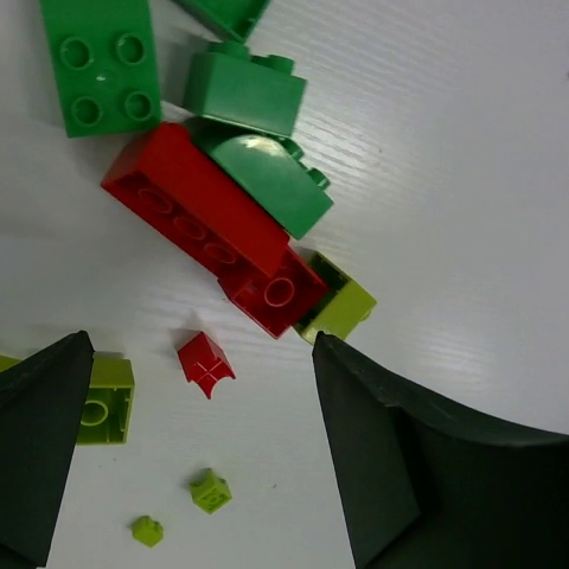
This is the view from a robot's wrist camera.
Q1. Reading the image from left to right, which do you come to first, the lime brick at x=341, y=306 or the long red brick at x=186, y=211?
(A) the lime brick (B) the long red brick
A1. B

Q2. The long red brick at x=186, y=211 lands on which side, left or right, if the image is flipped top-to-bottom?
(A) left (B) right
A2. A

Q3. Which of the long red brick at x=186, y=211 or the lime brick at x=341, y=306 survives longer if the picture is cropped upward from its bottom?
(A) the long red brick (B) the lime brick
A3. A

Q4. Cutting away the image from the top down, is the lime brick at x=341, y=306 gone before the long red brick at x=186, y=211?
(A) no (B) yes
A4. A

